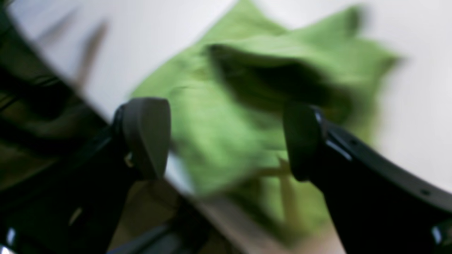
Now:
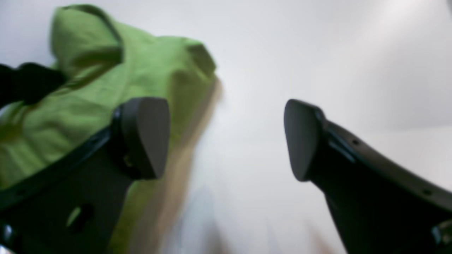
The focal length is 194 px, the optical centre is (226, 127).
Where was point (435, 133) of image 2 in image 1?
out of view
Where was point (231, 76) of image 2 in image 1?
[413, 89]
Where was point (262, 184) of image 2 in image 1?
hidden
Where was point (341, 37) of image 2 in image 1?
out of view
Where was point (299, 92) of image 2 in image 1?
out of view
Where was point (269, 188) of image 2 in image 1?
hidden
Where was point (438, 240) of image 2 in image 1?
on the gripper
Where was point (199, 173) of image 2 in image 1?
hidden
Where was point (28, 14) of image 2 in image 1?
out of view
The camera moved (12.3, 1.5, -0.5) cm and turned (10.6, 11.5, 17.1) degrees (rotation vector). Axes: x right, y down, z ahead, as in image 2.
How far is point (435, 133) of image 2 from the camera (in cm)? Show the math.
Same point in image 1: out of view, so can't triangulate
Depth ~ 19.8 cm
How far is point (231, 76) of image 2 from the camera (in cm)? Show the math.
Same point in image 1: (413, 89)
Lens distortion: small
Without the rotation = (413, 89) rotated by (-10.6, -11.5, -17.1) degrees = (334, 89)
Shift in x = 334 - 231 = 103 px
Pixels from centre = 334 - 226 = 108 px
Depth = (focal length * move right - pixels from centre * move ahead) / shift = (194 * 12.3 - 108 * (-0.5)) / 103 = (2386.2 - (-54)) / 103 = 2440.2 / 103 = 23.7 cm
